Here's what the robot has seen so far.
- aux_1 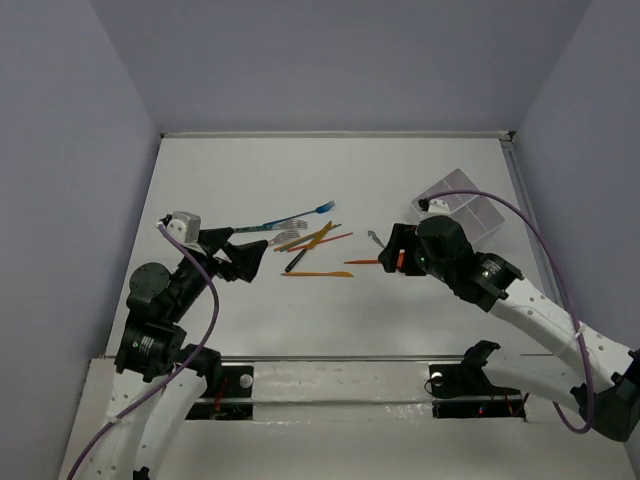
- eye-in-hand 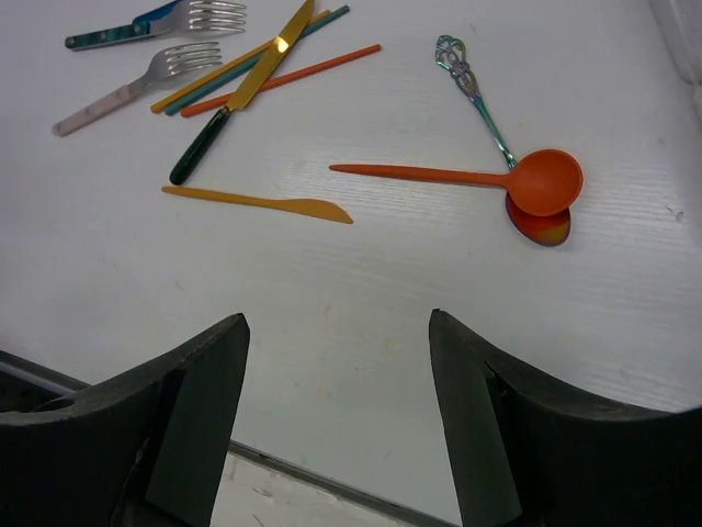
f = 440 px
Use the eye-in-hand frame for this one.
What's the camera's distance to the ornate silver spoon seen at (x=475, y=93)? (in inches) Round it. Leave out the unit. 12
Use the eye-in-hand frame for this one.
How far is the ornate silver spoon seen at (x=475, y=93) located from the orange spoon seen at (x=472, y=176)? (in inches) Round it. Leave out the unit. 2
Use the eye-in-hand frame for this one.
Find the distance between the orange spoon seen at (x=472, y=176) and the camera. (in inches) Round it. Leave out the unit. 12
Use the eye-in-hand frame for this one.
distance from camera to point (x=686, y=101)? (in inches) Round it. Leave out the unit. 10
